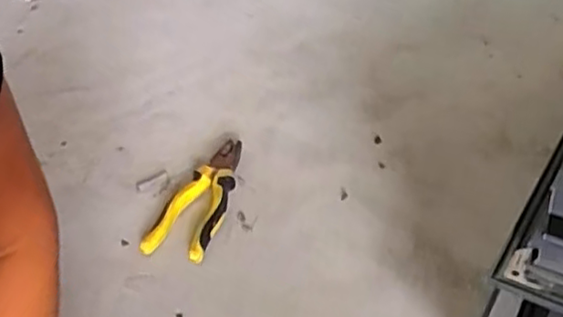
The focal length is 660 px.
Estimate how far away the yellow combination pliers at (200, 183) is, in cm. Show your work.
Edge pixels: (231, 139), (149, 255)
True size parallel to the image plane ≈ 15.9 cm
Size in the image = sqrt((231 - 149)^2 + (255 - 139)^2) = 142 px
Distance from the camera = focal length * true size / size in the image = 660 * 15.9 / 142 = 73.9 cm
